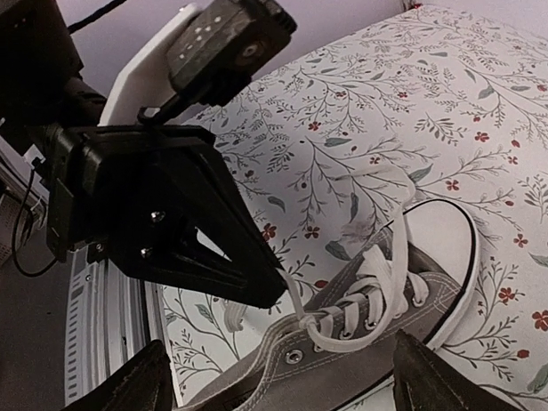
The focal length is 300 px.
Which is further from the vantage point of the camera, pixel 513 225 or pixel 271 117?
pixel 271 117

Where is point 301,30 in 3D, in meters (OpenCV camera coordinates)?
(0.058, -0.377, 0.579)

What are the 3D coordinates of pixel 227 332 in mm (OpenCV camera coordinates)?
(-40, 109, 244)

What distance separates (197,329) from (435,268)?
20.5cm

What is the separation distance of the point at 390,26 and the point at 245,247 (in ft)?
1.962

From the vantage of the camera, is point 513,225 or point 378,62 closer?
point 513,225

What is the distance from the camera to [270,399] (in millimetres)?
156

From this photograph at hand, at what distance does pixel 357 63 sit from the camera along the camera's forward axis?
45.1 centimetres

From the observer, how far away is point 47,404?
247mm

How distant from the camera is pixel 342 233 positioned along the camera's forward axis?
0.868 ft

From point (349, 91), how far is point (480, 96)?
0.185 meters

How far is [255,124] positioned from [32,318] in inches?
19.00

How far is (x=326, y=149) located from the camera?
1.130 feet

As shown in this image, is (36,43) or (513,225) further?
(513,225)

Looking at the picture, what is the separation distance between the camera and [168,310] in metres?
0.283

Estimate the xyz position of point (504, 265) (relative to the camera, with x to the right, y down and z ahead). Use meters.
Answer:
(0.177, 0.047, 0.183)

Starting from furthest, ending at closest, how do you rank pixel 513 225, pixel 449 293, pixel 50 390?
pixel 50 390 → pixel 513 225 → pixel 449 293

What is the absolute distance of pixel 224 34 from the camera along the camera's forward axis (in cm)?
9.7

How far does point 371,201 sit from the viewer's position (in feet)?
0.898

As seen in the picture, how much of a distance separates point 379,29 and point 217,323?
588 millimetres

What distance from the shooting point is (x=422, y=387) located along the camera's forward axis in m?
0.073

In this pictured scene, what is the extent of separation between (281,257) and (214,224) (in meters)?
0.161

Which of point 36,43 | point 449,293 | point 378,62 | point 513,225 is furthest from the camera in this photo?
point 378,62
